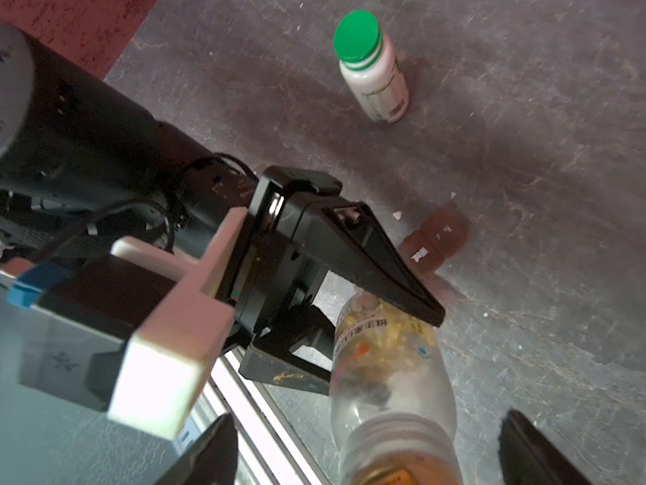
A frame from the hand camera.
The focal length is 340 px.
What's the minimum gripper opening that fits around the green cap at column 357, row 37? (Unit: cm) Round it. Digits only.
4

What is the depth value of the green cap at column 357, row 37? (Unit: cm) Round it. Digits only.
27

